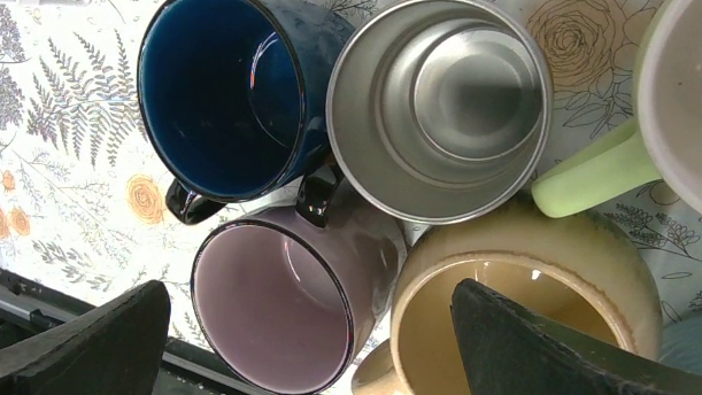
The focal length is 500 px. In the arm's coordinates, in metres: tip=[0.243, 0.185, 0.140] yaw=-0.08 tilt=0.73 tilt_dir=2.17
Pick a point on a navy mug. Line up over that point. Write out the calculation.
Navy mug: at (241, 45)
Going straight down, the gripper lands at: (438, 189)
Error right in the picture: about -0.102 m
Error up in the picture: about 0.073 m
Picture right, in the arm's axes = (cos(yaw), sin(yaw)) = (cos(-0.08), sin(-0.08)) = (0.997, -0.080)
Picture up, in the arm's axes = (-sin(yaw), cos(yaw)) = (0.080, 0.997)
Move = error right * picture right + error up * picture up = -0.102 * (0.997, -0.080) + 0.073 * (0.080, 0.997) = (-0.096, 0.081) m
Goal = tip + move = (0.243, 0.185) + (-0.096, 0.081) = (0.147, 0.266) m
Length of the move = sqrt((-0.096)^2 + 0.081^2) = 0.126 m
Already lined up (within 0.02 m)? 0.126 >= 0.02, so no
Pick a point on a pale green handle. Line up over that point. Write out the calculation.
Pale green handle: at (610, 165)
Going straight down, the gripper lands at: (438, 189)
Error right in the picture: about 0.073 m
Error up in the picture: about 0.036 m
Picture right, in the arm's axes = (cos(yaw), sin(yaw)) = (cos(-0.08), sin(-0.08)) = (0.997, -0.080)
Picture up, in the arm's axes = (-sin(yaw), cos(yaw)) = (0.080, 0.997)
Move = error right * picture right + error up * picture up = 0.073 * (0.997, -0.080) + 0.036 * (0.080, 0.997) = (0.076, 0.030) m
Goal = tip + move = (0.243, 0.185) + (0.076, 0.030) = (0.319, 0.215) m
Length of the move = sqrt(0.076^2 + 0.030^2) = 0.082 m
Already lined up (within 0.02 m)? 0.082 >= 0.02, so no
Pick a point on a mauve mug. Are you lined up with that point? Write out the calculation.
Mauve mug: at (292, 280)
Going straight down, the gripper lands at: (438, 189)
Error right in the picture: about -0.078 m
Error up in the picture: about -0.059 m
Picture right, in the arm's axes = (cos(yaw), sin(yaw)) = (cos(-0.08), sin(-0.08)) = (0.997, -0.080)
Picture up, in the arm's axes = (-sin(yaw), cos(yaw)) = (0.080, 0.997)
Move = error right * picture right + error up * picture up = -0.078 * (0.997, -0.080) + (-0.059) * (0.080, 0.997) = (-0.082, -0.053) m
Goal = tip + move = (0.243, 0.185) + (-0.082, -0.053) = (0.161, 0.132) m
Length of the move = sqrt((-0.082)^2 + (-0.053)^2) = 0.098 m
Lined up (within 0.02 m)? 0.098 >= 0.02, so no
